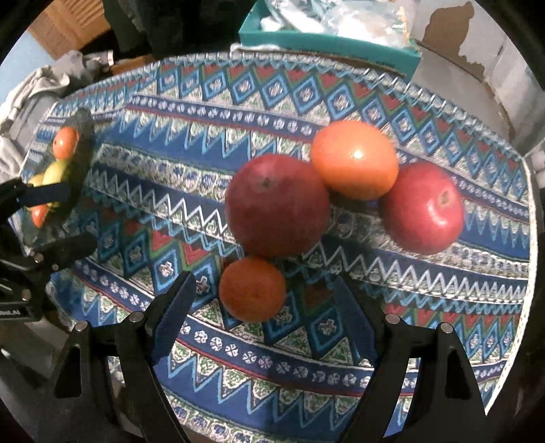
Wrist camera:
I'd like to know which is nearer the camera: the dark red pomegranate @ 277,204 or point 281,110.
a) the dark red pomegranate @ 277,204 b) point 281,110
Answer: a) the dark red pomegranate @ 277,204
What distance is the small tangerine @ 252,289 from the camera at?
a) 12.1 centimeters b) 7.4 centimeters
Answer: a) 12.1 centimeters
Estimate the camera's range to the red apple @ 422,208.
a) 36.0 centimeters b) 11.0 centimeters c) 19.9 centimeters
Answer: b) 11.0 centimeters
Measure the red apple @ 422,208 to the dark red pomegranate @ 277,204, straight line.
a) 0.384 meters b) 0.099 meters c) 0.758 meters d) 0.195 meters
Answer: b) 0.099 meters
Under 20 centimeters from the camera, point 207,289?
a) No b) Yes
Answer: b) Yes
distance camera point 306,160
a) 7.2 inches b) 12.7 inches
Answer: a) 7.2 inches
